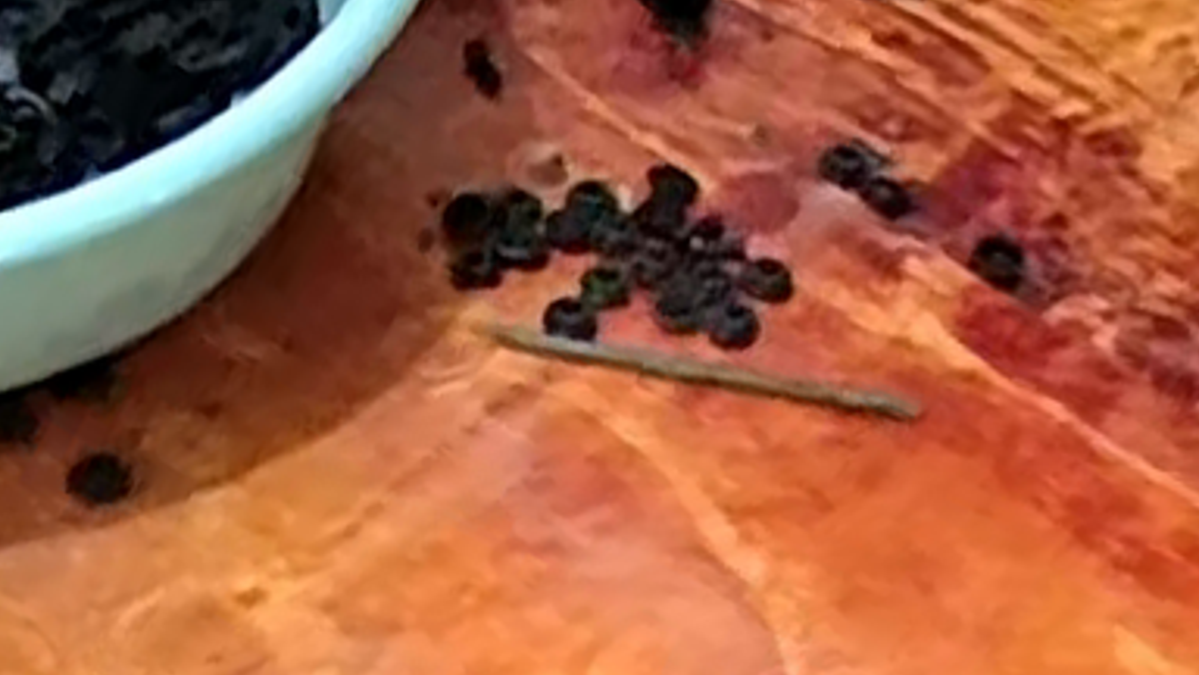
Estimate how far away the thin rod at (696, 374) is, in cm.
51.4
